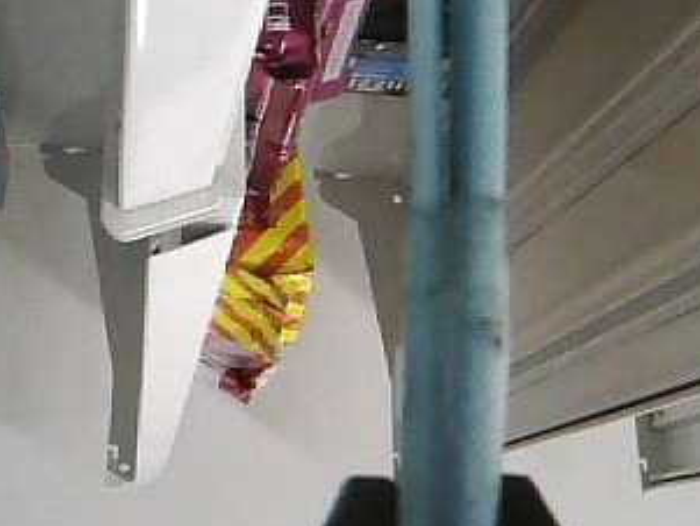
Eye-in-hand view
In this image, the depth of the spot at pixel column 61, row 438 is roughly 52.0 inches.
The spot at pixel column 624, row 480 is at a depth of 52.9 inches.
Of the spot at pixel column 689, row 301 and the spot at pixel column 70, row 468, nearest the camera position is the spot at pixel column 689, row 301.
The range from the camera to the spot at pixel column 384, row 524 is 4.0 inches.
A straight line from the spot at pixel column 61, row 438 to the spot at pixel column 384, row 524 would be 50.2 inches long.
The depth at the spot at pixel column 594, row 33 is 30.9 inches.
